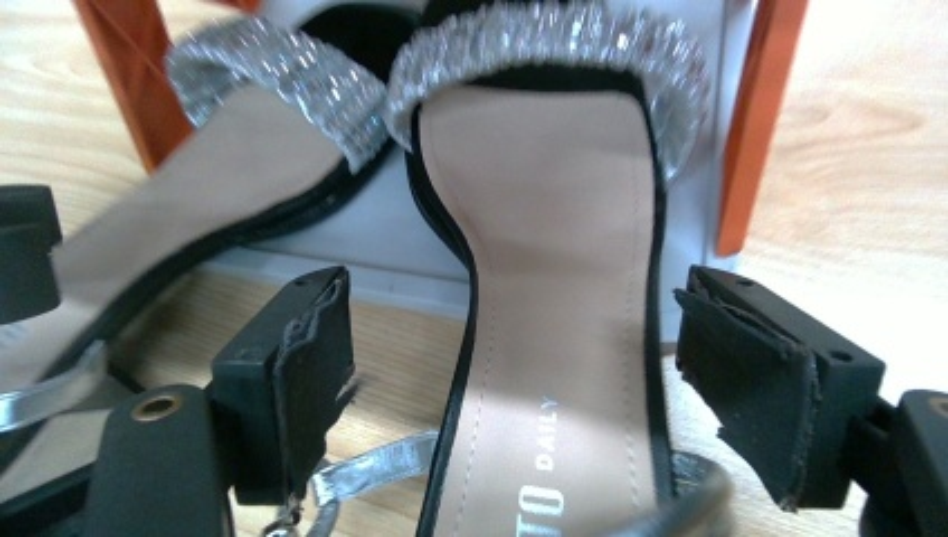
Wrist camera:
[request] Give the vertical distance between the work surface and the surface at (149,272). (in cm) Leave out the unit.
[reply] 3.6
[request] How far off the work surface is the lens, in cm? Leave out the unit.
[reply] 16.0
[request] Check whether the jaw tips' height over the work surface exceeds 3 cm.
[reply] yes
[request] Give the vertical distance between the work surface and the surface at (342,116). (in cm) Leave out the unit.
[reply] 3.5
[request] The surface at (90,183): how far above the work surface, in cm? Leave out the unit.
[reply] 0.0
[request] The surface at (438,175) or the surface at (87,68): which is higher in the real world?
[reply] surface at (438,175)
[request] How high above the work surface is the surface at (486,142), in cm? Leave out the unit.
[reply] 2.9
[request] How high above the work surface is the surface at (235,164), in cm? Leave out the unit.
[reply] 2.2
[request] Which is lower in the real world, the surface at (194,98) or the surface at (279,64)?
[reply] surface at (194,98)
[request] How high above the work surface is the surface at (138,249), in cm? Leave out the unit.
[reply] 3.6
